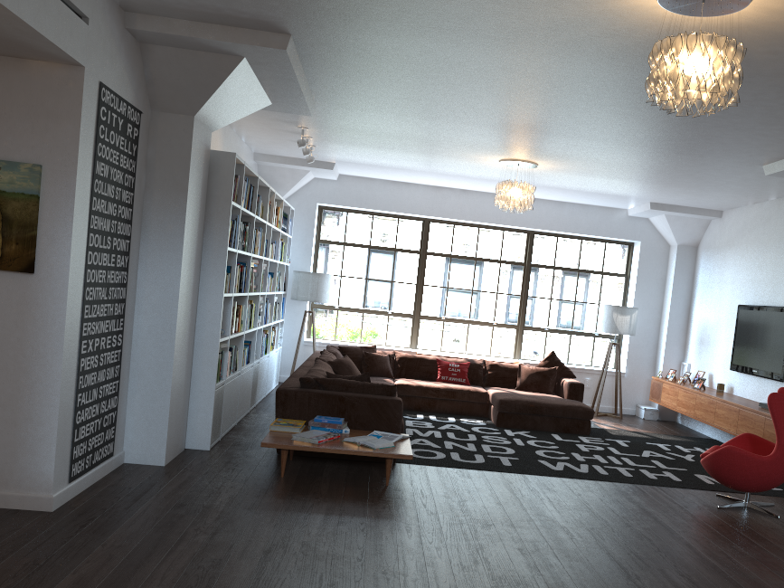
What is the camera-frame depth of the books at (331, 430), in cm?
652.1
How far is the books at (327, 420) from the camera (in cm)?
651.9
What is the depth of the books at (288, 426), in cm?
642.7
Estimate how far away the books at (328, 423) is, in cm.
652.2
